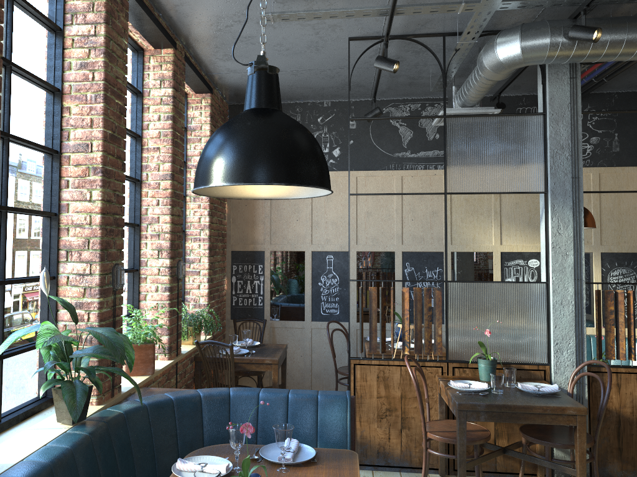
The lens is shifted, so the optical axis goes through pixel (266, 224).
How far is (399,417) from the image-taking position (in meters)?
4.11

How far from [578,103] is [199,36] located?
9.43ft

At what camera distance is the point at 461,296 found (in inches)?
162

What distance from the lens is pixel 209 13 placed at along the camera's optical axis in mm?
3870

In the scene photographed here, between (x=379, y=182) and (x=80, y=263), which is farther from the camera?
(x=379, y=182)

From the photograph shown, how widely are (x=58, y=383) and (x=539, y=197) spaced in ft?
16.6

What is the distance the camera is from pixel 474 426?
3754 mm

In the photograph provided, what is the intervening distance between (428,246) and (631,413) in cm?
240

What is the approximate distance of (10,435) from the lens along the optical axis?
2.44m

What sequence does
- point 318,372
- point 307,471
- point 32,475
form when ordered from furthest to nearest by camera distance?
point 318,372 > point 307,471 > point 32,475

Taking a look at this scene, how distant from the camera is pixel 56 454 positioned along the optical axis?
221 cm

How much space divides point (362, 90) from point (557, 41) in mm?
2405

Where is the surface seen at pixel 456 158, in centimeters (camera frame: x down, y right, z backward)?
(-51, 144, -417)

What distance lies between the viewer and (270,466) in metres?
2.51

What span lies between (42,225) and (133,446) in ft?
4.08

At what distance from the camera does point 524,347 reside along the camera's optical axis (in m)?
4.04

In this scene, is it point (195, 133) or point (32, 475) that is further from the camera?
point (195, 133)

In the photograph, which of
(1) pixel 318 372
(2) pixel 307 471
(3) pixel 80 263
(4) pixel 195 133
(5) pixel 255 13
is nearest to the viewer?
(2) pixel 307 471

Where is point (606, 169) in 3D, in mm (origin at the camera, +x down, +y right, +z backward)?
(-562, 3493, -5638)

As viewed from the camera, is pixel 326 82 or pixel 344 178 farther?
pixel 344 178

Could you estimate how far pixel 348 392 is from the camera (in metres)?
3.19

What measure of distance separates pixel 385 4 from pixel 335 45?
2.56 ft

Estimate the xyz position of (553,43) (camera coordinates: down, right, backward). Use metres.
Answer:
(-1.16, 1.83, -3.49)
